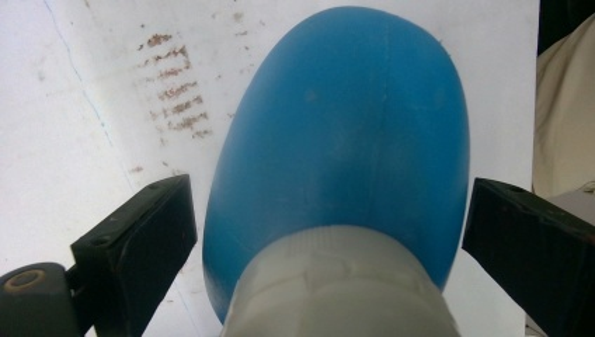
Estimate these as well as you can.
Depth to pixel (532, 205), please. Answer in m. 0.075 metres
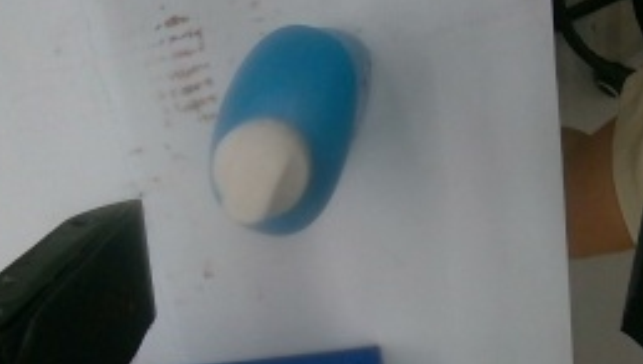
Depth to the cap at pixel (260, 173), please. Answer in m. 0.180 metres
